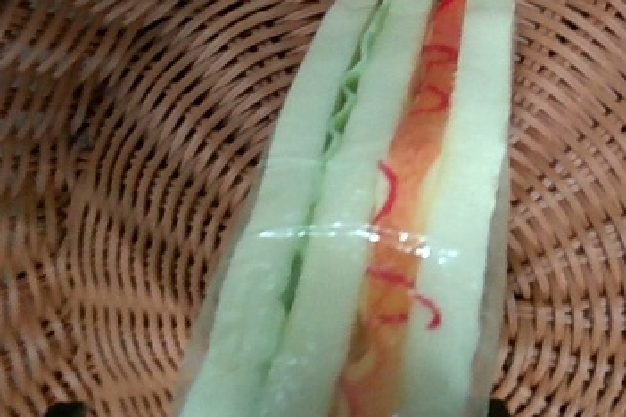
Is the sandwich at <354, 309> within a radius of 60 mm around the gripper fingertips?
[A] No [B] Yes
B
